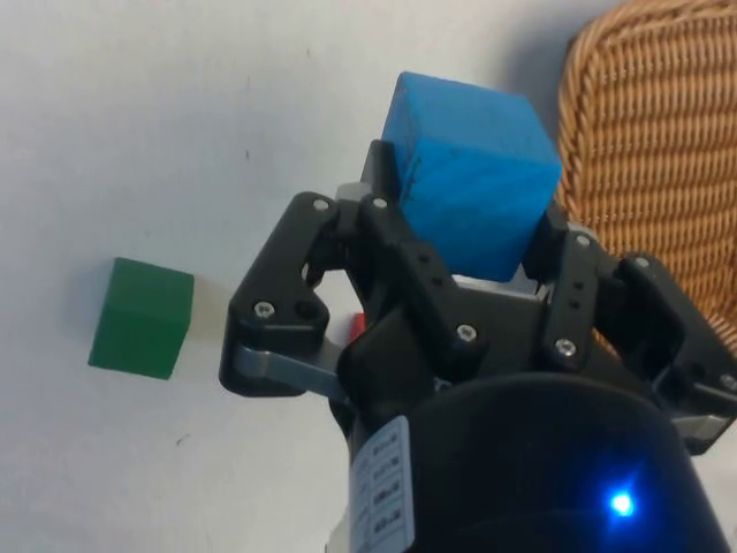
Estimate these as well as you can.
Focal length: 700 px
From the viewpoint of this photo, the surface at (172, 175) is 41 centimeters away.
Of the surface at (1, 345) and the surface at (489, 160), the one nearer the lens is the surface at (489, 160).
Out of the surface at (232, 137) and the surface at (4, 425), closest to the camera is the surface at (232, 137).
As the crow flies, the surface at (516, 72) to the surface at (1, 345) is 37 centimeters.
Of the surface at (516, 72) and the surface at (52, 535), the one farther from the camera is the surface at (52, 535).
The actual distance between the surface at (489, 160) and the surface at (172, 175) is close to 27 centimeters.
